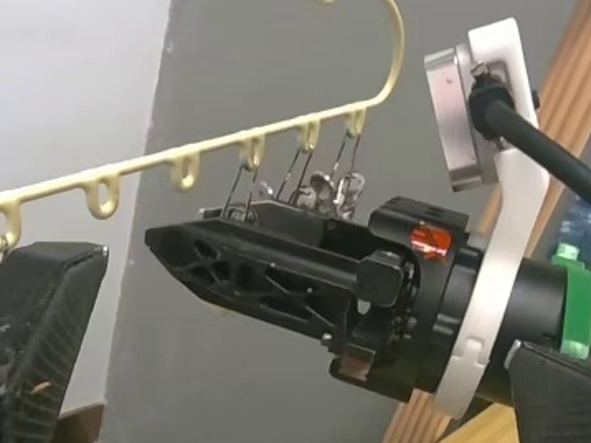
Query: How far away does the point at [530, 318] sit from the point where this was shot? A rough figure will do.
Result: 18 cm
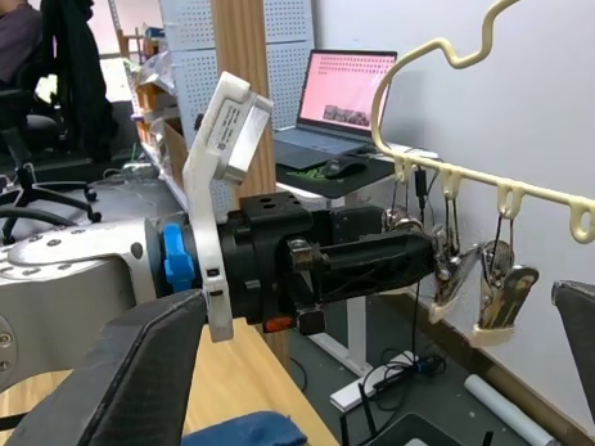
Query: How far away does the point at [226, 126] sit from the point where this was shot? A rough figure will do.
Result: 23 cm
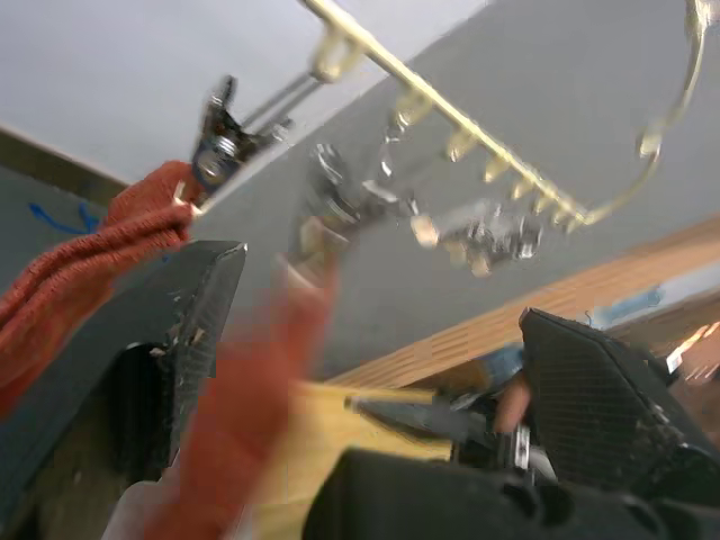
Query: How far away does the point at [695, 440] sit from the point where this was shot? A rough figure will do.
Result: 6 cm
